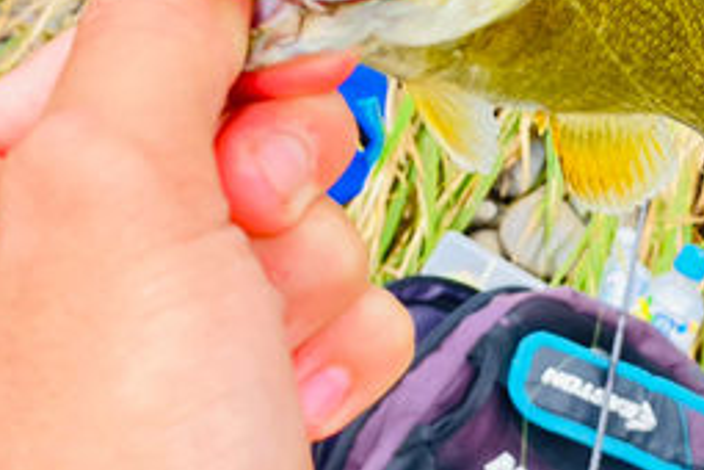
Range to pixel (x=274, y=123)?
68.8 cm.
So is the rock located at (x=539, y=236) further from the camera than 60 cm, would you say?
Yes.
Work out how far the plastic water bottle located at (x=680, y=297) is from the camera's viewpoint.
121.7 cm.
